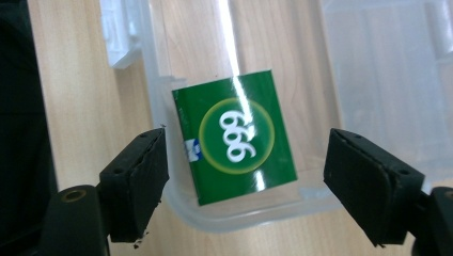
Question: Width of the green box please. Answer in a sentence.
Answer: A gripper closing on the green box needs an opening of about 7.3 cm.

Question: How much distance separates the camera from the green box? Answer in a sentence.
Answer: Along the camera's viewing axis, the green box is 16.9 cm out.

